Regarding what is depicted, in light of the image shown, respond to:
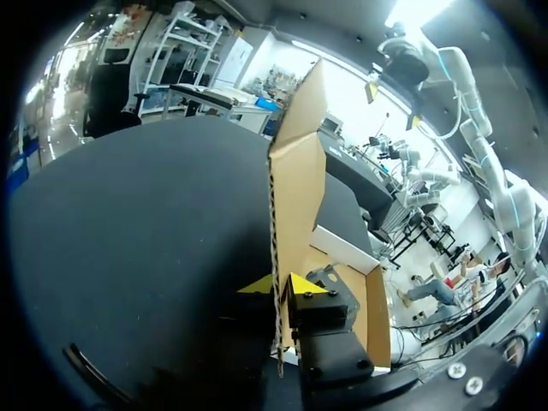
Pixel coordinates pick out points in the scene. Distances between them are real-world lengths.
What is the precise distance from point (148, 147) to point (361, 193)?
118.6 cm

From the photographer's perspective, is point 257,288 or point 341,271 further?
point 341,271

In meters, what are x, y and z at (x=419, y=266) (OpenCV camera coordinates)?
(2.378, 0.953, 2.358)

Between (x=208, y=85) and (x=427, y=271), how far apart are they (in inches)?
219.01

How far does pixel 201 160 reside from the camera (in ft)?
1.143

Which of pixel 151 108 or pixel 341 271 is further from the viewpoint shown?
pixel 151 108

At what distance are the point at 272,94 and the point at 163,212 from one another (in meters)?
4.832

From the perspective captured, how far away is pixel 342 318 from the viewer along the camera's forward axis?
70mm

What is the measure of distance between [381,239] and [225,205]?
67.63 inches

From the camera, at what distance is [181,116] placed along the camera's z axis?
250.1 centimetres

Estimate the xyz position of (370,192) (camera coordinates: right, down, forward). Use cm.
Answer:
(60.5, -13.4, 112.8)

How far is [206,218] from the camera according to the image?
0.794 ft

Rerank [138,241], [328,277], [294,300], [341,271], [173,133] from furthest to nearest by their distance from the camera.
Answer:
[173,133] → [341,271] → [328,277] → [138,241] → [294,300]

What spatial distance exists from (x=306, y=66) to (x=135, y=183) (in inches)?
192.30

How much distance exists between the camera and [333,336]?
6.1 centimetres

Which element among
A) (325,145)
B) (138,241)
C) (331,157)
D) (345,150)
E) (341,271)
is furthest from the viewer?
(345,150)

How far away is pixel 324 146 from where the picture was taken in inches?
46.92

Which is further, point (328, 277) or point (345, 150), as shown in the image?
point (345, 150)

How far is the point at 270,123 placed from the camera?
12.078ft

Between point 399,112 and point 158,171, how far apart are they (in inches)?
197.03

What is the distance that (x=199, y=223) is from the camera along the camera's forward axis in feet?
0.752

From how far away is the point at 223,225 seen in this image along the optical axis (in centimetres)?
24.7

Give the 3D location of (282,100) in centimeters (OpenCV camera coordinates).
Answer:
(2.7, -283.4, 397.6)
